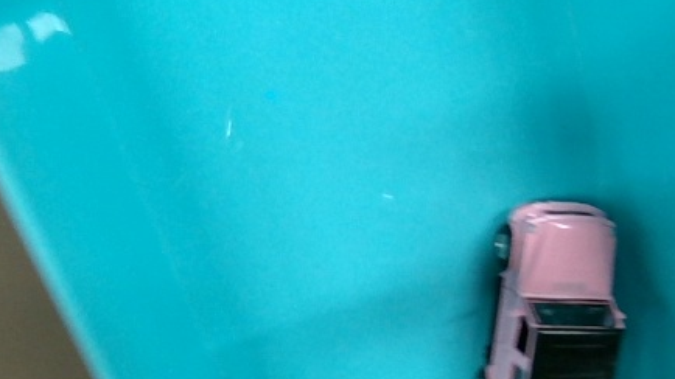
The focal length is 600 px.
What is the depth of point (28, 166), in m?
0.179
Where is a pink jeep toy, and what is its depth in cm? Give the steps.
Location: (552, 333)
Edges: (493, 328), (621, 343)
Size in the image = √((621 − 493)² + (343 − 328)²) = 129 px
True size ≈ 5.5 cm
Distance from the camera = focal length × true size ÷ size in the image = 600 × 5.5 ÷ 129 = 25.6 cm
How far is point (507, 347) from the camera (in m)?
0.269
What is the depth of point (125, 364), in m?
0.200
